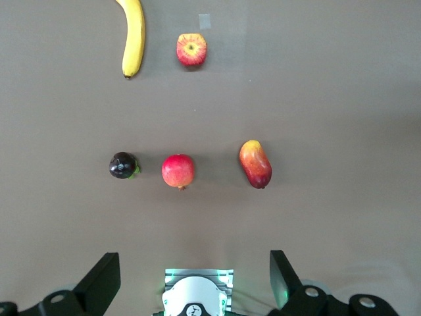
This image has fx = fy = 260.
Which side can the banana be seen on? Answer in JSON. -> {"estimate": "left"}
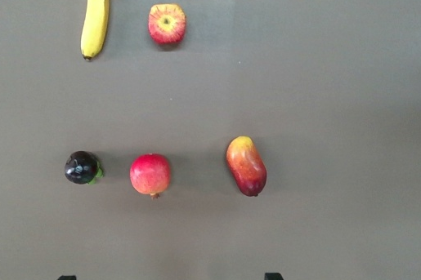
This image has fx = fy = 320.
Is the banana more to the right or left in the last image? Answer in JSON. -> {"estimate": "left"}
